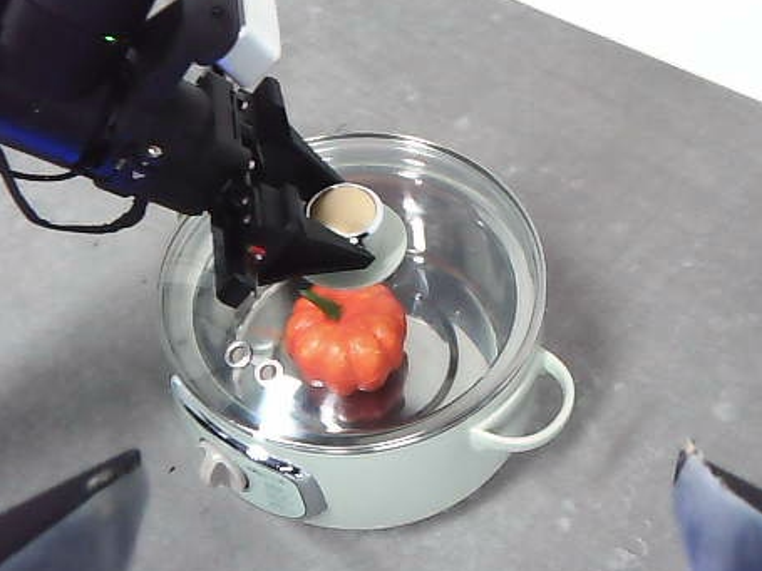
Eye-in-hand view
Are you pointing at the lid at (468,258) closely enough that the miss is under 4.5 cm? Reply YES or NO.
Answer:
NO
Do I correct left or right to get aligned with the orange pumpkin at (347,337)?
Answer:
Confirmed: left.
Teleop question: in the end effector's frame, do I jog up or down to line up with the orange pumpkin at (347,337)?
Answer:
Move down.
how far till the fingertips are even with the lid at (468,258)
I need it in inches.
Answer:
Roughly 15.7 in.
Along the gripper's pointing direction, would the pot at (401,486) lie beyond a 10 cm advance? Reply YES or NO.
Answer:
YES
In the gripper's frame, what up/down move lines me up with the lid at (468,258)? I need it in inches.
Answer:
It's 3.0 in down in the gripper's frame.
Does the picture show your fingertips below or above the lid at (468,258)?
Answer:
In the picture, the fingertips are below the lid at (468,258).
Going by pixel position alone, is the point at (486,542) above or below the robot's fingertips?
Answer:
The point at (486,542) appears below the robot's fingertips in the image.
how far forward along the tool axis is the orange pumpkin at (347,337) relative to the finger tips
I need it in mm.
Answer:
330 mm in the pointing direction.
